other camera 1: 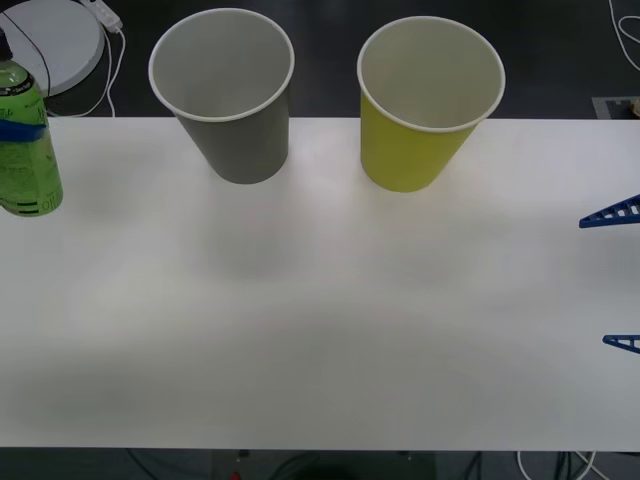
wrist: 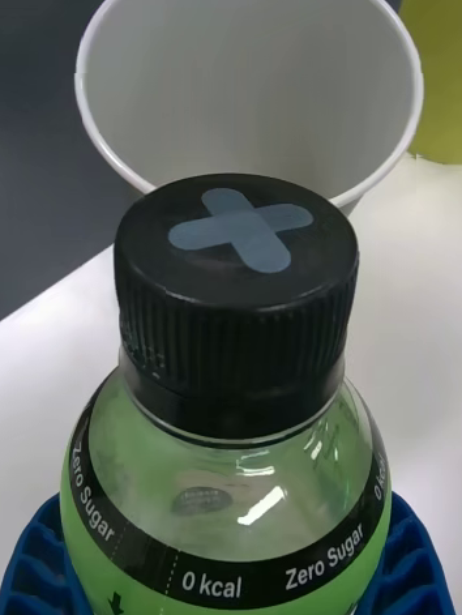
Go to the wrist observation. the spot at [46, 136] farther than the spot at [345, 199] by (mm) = 1197
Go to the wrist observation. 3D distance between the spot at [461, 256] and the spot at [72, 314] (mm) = 397
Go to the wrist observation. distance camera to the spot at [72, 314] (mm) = 493
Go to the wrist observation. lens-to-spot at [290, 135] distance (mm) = 477
